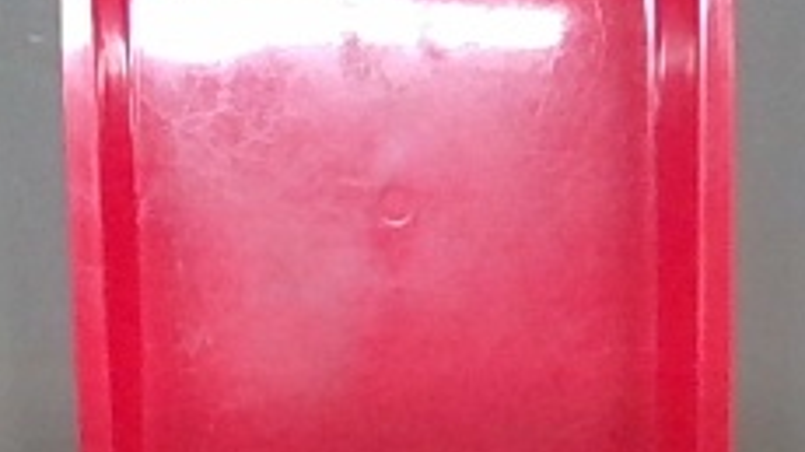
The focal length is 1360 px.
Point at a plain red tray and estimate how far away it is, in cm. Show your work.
Pixel: (393, 264)
Edge pixels: (72, 271), (733, 260)
Apparent size = sqrt((733 - 72)**2 + (271 - 260)**2) = 661 px
Real size ~ 26.3 cm
Depth = focal length * real size / apparent size = 1360 * 26.3 / 661 = 54.1 cm
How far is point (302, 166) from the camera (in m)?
0.567
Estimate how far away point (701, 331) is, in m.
0.541
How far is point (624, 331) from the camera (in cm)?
57.1
